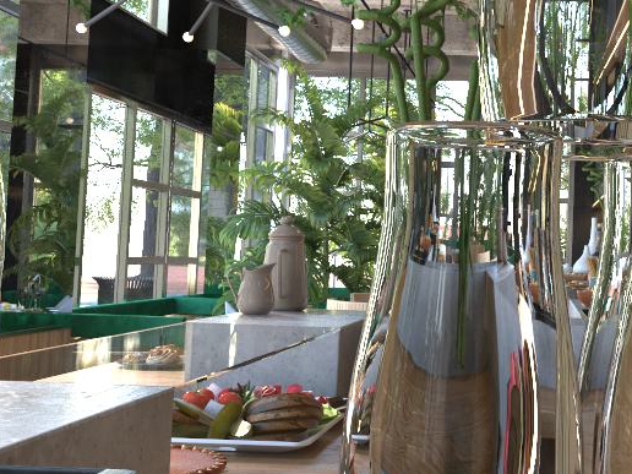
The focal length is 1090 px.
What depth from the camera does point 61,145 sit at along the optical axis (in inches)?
307

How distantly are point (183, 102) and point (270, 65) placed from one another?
147 inches

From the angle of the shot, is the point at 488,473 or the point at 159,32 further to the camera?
the point at 159,32

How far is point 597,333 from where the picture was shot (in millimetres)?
538

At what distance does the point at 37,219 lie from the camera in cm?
751

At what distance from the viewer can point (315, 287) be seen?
1056cm

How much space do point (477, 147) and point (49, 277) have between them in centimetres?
751

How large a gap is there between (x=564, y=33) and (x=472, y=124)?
0.17ft

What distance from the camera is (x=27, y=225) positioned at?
738 centimetres

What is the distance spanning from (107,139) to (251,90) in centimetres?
454

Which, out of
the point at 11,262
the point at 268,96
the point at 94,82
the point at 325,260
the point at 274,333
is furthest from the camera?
the point at 268,96

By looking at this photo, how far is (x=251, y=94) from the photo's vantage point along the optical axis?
14020mm

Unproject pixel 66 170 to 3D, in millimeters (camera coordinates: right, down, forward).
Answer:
(-1667, -461, 7891)

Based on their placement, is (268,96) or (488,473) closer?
(488,473)

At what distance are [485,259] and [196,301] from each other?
10.5 metres

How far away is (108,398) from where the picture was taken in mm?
1148

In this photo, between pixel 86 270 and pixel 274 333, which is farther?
pixel 86 270

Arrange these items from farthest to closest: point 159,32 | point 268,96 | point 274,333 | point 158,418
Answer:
point 268,96
point 159,32
point 274,333
point 158,418

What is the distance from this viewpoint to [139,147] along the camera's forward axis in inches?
410

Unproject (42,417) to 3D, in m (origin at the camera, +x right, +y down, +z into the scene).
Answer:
(-0.23, 0.16, 1.03)

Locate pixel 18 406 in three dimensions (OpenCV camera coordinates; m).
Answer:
(-0.27, 0.16, 1.09)

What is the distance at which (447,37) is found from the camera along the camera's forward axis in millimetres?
13945

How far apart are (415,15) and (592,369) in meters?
1.83
